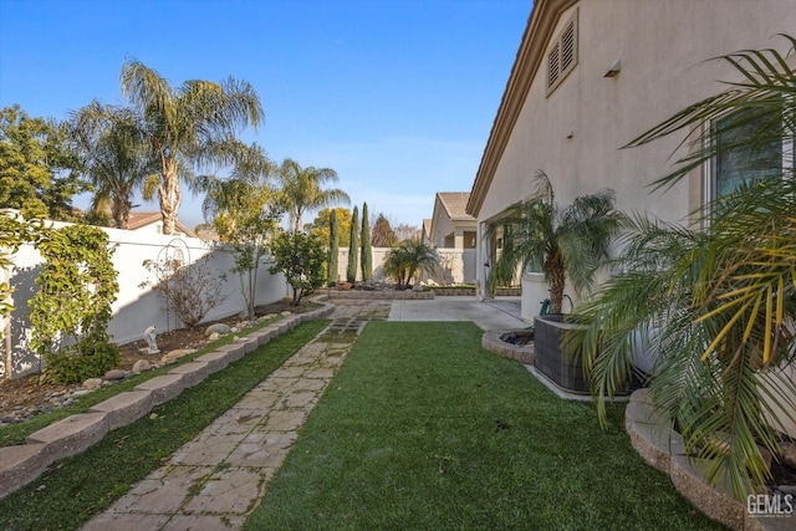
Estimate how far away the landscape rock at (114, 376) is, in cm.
459.8
